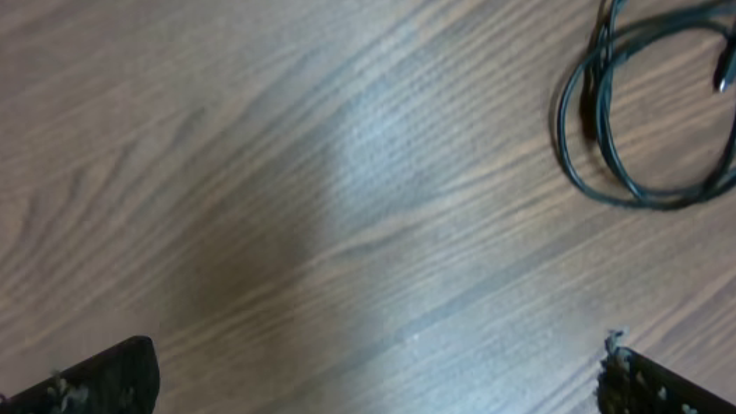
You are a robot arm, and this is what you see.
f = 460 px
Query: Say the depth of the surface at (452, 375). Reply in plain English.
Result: I'd say 32.1 cm.
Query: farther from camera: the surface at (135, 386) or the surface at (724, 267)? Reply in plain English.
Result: The surface at (724, 267), I'd say.
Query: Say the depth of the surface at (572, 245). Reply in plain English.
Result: 31.9 cm, roughly.
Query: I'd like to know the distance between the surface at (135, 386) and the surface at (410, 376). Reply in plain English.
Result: About 25.7 cm, straight-line.
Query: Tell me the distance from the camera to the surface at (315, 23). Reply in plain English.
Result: 29.1 cm from the camera.
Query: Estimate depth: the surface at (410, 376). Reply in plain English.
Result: Estimated at 31.9 cm.
